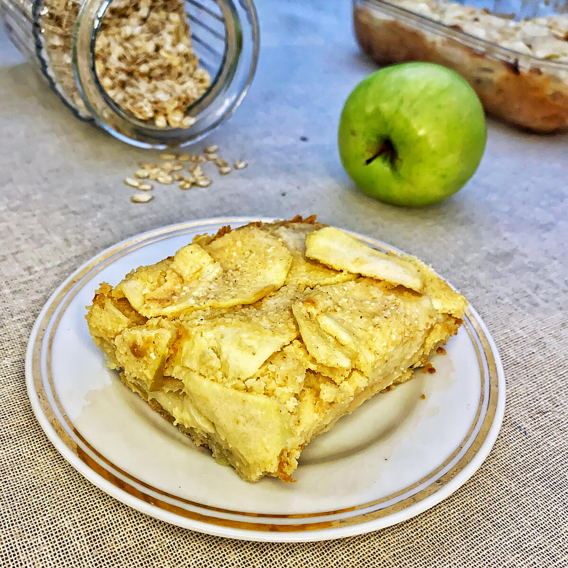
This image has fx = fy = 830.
Is the thin apple slice at pixel (210, 274) nearer the camera than the green apple, or is it the reverse?
1: the green apple 2: the thin apple slice
Answer: 2: the thin apple slice
From this vantage point, how far off is the white ceramic plate?
1: 281 mm 2: 166 mm 3: 474 mm 4: 98 mm
Answer: 1: 281 mm
Tell me the distance from the camera to the slice of apple cake at pixel (270, 336).
1: 134 mm 2: 284 mm
Answer: 2: 284 mm
